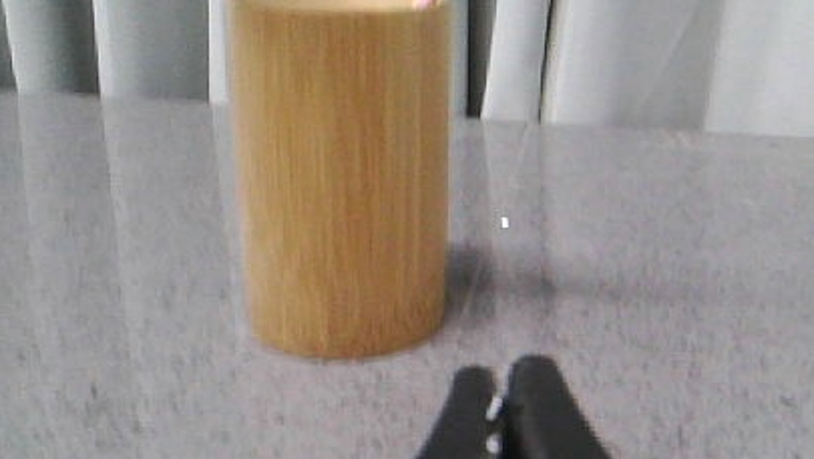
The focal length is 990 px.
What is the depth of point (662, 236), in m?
0.502
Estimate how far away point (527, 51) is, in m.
0.698
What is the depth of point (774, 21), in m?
0.694
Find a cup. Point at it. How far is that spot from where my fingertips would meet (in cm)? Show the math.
Where the fingertips would meet: pixel (527, 438), depth ≈ 11.7 cm
Cup: pixel (340, 69), depth ≈ 33.4 cm
Ahead = object depth - fingertip depth = 33.4 - 11.7 = 21.7 cm
Right of the fingertips ≈ -5.8 cm
Down from the fingertips ≈ -6.5 cm
Straight-line distance = √(ahead² + right² + down²) = √(21.7² + (-5.8)² + (-6.5)²) = 23.4 cm
